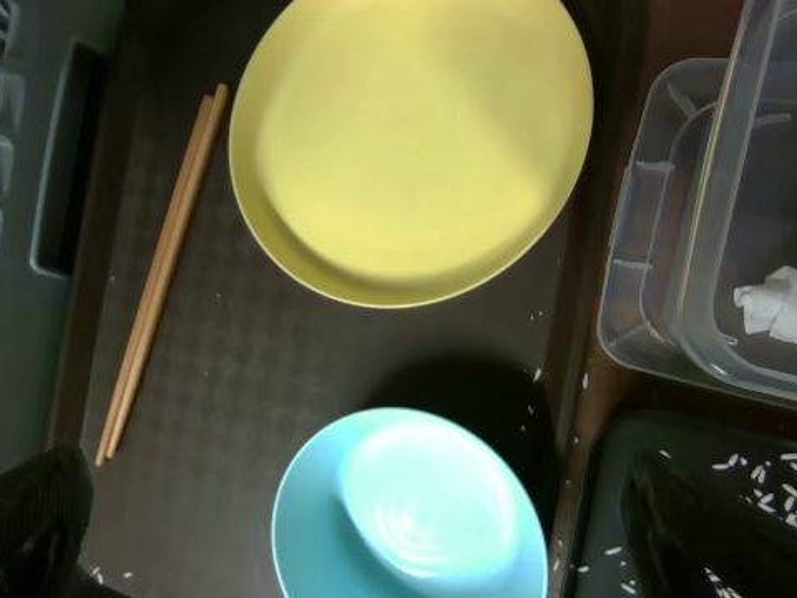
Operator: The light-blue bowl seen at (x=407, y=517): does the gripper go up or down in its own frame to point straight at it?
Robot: down
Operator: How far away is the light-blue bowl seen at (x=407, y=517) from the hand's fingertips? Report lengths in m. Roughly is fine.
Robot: approx. 0.19 metres
